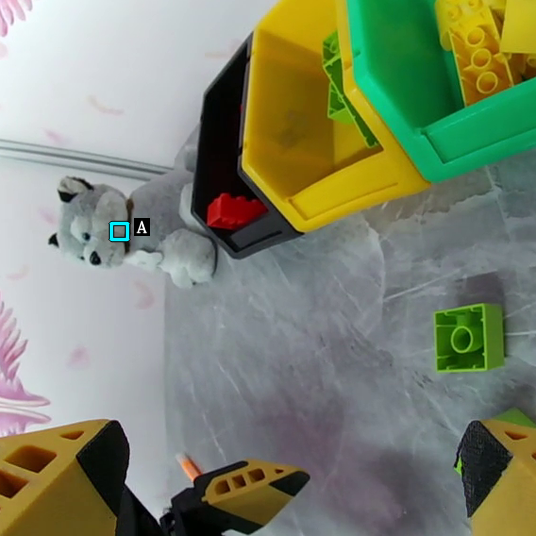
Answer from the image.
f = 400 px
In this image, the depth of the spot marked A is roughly 0.458 meters.
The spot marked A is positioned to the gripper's left.
